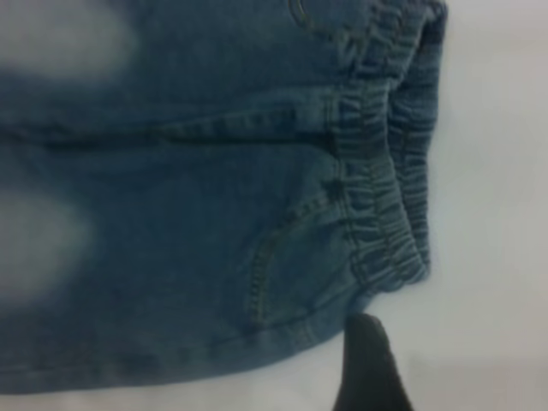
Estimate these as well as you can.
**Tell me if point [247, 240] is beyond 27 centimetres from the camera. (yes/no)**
yes

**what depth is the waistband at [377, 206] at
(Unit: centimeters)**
35.7 centimetres

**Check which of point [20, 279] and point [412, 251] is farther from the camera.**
point [20, 279]

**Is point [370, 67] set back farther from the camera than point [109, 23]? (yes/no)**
no

